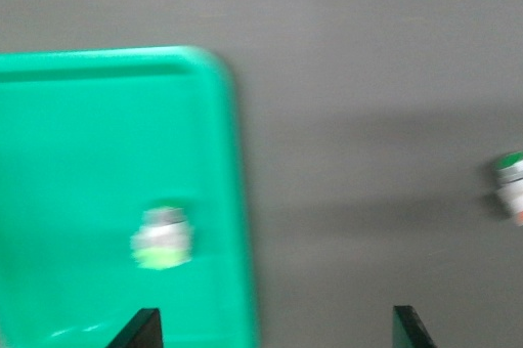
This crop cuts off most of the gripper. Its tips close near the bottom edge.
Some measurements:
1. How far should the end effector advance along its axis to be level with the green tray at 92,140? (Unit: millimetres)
215 mm
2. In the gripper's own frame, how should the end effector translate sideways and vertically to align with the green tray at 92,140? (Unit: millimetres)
Left 189 mm, up 84 mm
